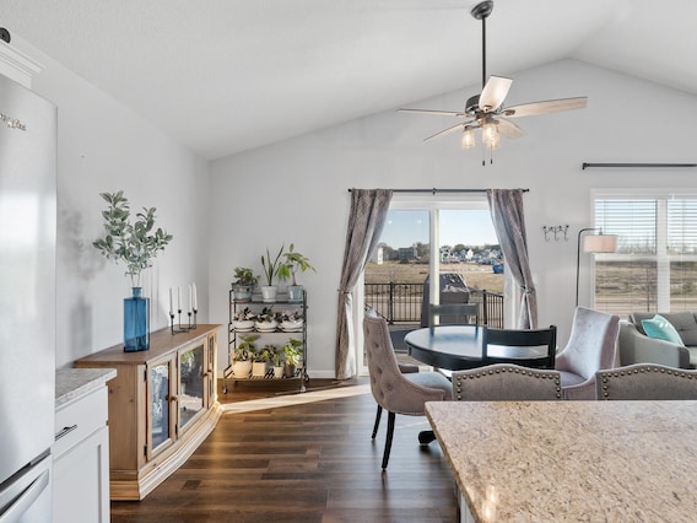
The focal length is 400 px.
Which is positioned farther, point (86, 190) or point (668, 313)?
point (668, 313)

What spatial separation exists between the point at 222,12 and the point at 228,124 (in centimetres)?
160

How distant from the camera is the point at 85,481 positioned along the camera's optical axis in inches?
63.1

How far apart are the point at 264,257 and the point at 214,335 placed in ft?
4.34

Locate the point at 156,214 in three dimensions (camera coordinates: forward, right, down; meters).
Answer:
(3.39, -1.60, -0.39)

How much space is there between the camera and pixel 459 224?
4.75 meters

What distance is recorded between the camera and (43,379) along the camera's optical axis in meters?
1.14

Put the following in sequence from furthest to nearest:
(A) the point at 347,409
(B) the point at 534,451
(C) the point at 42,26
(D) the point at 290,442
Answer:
(A) the point at 347,409
(D) the point at 290,442
(C) the point at 42,26
(B) the point at 534,451

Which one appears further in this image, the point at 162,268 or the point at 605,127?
the point at 605,127

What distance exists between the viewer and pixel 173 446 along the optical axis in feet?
8.88

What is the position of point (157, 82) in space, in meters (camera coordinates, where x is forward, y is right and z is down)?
(2.72, -1.28, -1.19)

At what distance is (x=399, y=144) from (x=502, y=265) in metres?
1.87

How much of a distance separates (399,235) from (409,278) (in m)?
0.53

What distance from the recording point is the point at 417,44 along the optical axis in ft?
10.8

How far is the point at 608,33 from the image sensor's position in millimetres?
3933

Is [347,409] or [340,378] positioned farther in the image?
[340,378]

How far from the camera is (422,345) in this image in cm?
286

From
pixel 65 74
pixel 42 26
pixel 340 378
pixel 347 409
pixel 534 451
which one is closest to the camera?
pixel 534 451

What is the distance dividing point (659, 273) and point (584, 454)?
4.68 metres

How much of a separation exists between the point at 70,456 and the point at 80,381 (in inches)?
11.6

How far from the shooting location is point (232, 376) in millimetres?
4246

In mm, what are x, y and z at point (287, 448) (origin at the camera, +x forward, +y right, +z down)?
(2945, -442, 1362)

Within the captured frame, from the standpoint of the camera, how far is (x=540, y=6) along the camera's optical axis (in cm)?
320
